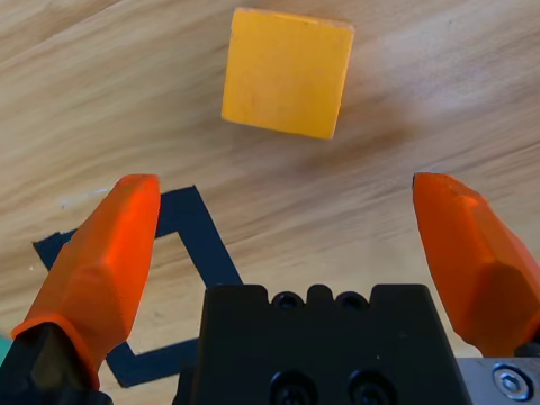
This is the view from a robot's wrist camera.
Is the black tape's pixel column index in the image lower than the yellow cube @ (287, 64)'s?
yes
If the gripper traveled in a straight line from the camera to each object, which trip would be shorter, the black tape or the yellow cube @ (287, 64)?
the yellow cube
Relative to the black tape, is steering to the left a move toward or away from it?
toward
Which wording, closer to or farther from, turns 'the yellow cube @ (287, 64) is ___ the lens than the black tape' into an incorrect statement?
farther from
